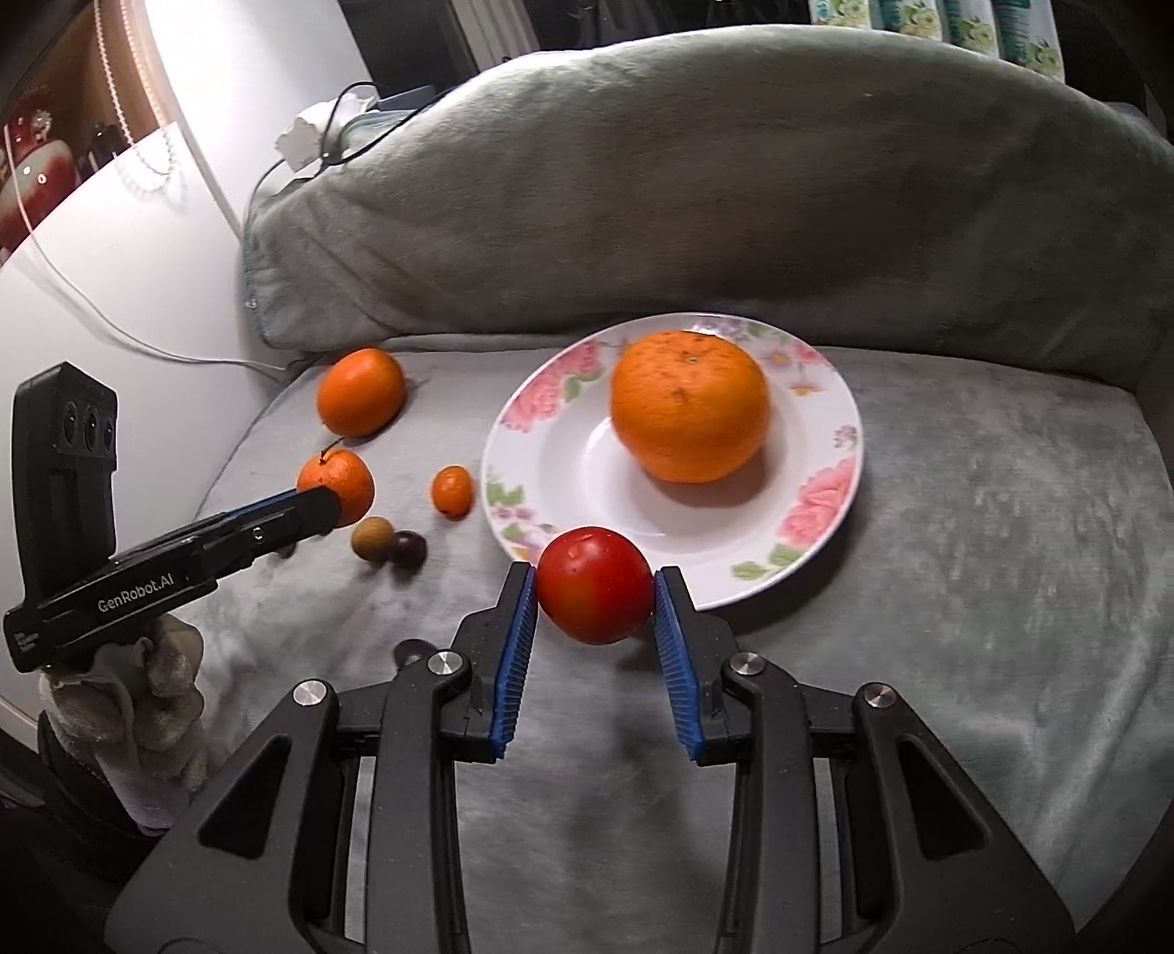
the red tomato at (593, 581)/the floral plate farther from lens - The floral plate
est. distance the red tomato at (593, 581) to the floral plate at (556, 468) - 12.9 cm
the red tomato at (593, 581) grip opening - 2.8 cm
